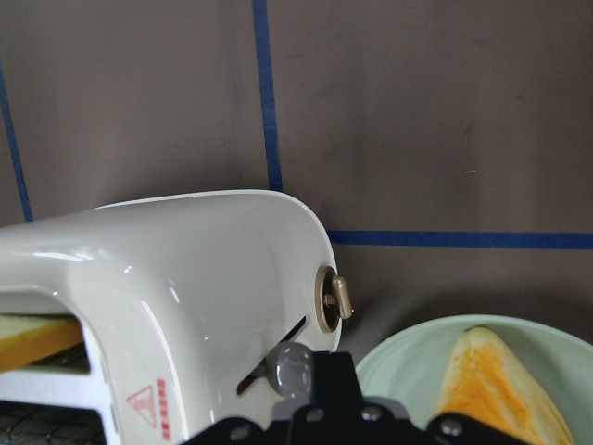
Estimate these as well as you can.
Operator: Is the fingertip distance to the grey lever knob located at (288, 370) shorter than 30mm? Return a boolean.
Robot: true
